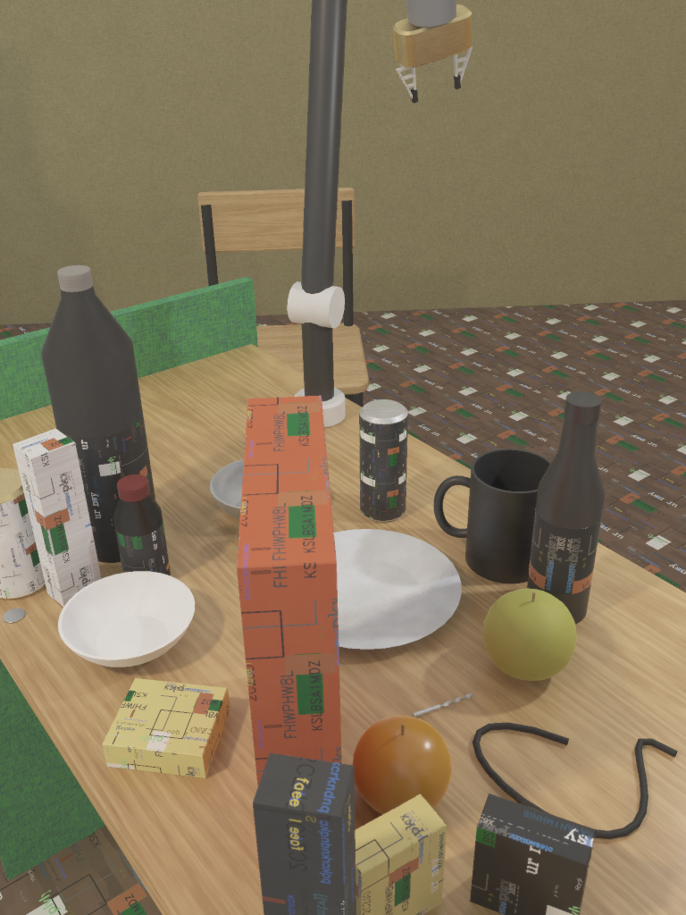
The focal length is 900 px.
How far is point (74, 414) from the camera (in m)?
0.880
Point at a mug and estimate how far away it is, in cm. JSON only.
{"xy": [497, 512], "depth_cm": 89.0}
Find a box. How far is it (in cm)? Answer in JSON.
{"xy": [401, 860], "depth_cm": 57.4}
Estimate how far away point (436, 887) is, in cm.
61.4
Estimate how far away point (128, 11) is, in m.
3.304
